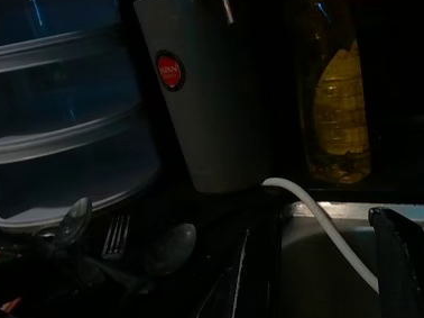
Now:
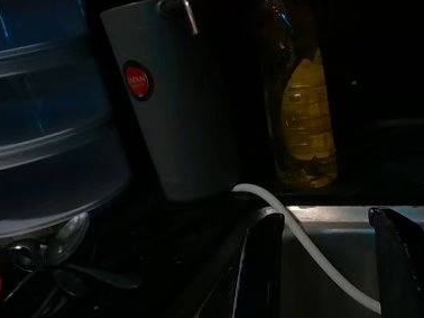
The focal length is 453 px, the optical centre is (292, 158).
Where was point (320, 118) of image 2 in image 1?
[354, 112]
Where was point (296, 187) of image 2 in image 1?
[328, 182]
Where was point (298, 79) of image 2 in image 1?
[333, 71]
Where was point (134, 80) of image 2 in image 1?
[165, 70]
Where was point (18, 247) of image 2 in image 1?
[47, 235]
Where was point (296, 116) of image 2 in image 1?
[330, 109]
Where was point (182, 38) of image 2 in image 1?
[215, 28]
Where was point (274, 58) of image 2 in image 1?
[308, 50]
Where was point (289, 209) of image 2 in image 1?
[321, 205]
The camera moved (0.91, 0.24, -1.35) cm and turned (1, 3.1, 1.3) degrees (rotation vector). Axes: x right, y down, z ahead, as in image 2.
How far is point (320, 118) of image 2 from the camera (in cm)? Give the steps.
Same point in image 1: (354, 112)
Lens distortion: small
Corrected for the turn = (354, 112) rotated by (-1, -3.1, -1.3) degrees = (328, 119)
Disparity in x = 328 - 320 = 8 px, too small to triangulate
Depth: about 50.2 cm
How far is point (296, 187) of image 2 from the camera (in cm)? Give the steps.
Same point in image 1: (328, 182)
Lens distortion: small
Corrected for the turn = (328, 182) rotated by (-1, -3.1, -1.3) degrees = (304, 189)
Disparity in x = 304 - 296 = 8 px, too small to triangulate
Depth: about 53.4 cm
